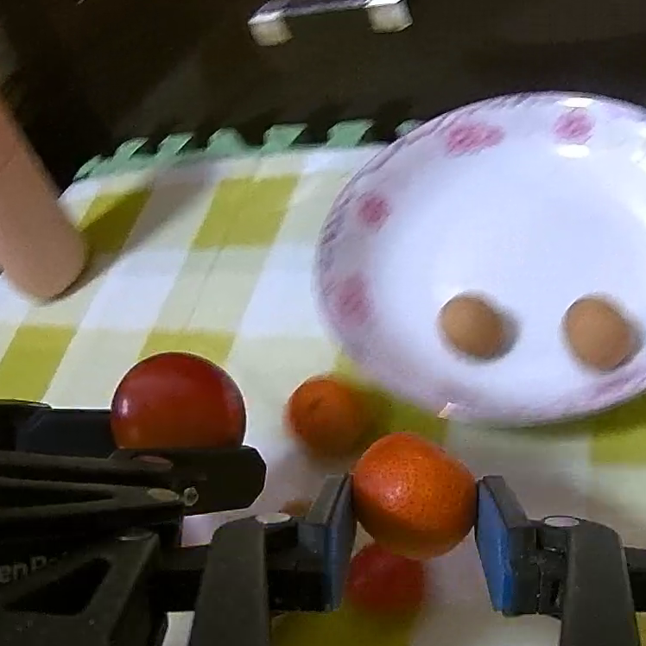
Prompt: Tell me which of the orange @ column 413, row 495 and the red fruit @ column 173, row 402 sits nearer to the lens.
Response: orange

Prompt: Width of the orange @ column 413, row 495 please. (Unit: centimeters) Digits only.
Response: 2.9

Prompt: Can you tell how far the white flowered plate @ column 533, row 202 is from the camera, in centimeters? Digits only.
Response: 30.8

